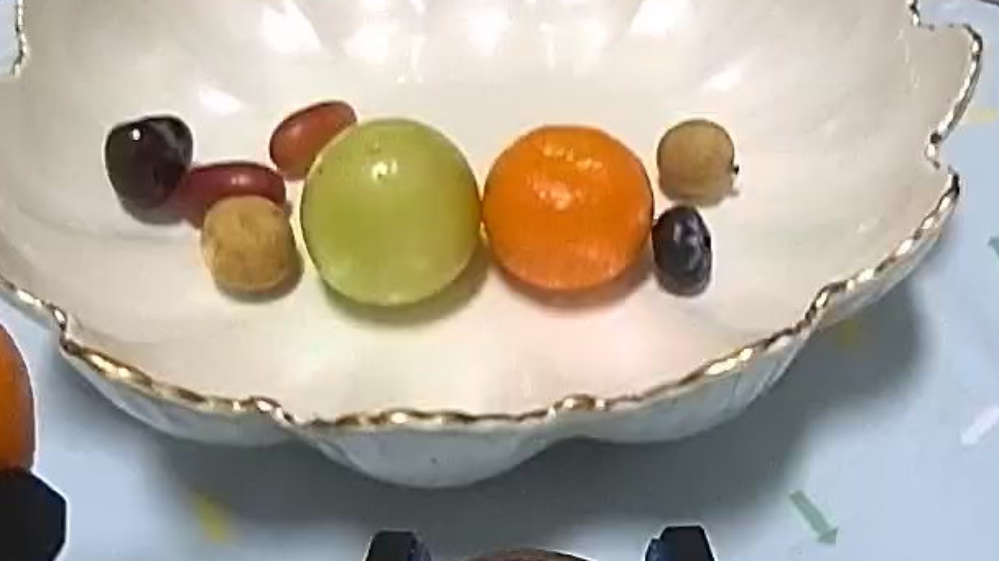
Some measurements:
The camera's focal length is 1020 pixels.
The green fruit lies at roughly 0.252 meters from the camera.
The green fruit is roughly 0.047 meters across.
